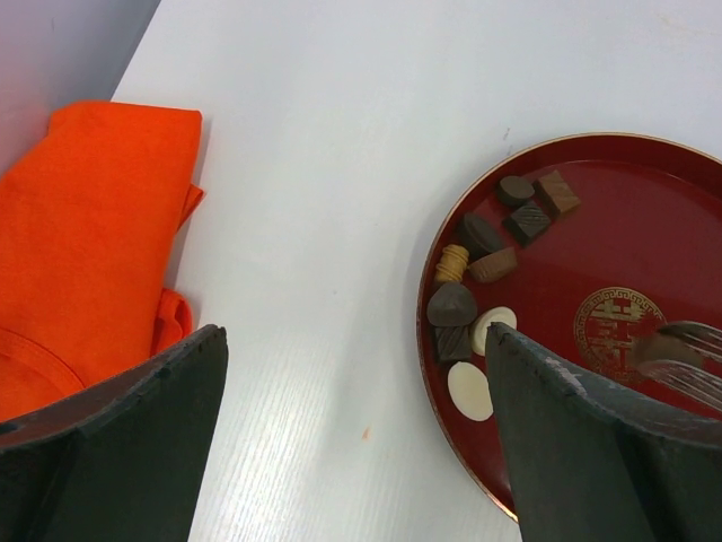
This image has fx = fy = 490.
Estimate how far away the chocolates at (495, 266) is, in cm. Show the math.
Physical size: about 3.4 cm
Edges: (471, 277), (515, 257)
Apparent size = sqrt((515 - 471)^2 + (277 - 257)^2) = 48 px
Depth = focal length * physical size / apparent size = 490 * 3.4 / 48 = 34.7 cm
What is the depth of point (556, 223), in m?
0.373
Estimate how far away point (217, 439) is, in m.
0.334
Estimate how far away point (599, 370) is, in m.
0.342
